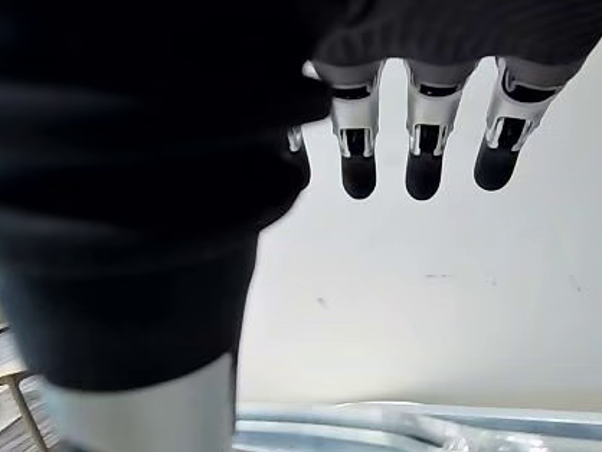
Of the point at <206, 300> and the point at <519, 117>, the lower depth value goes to the point at <206, 300>.
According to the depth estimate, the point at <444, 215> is 58cm from the camera.
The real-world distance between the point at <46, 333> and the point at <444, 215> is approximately 56cm.
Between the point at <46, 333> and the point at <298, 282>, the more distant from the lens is the point at <298, 282>.
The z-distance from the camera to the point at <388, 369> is 68cm.
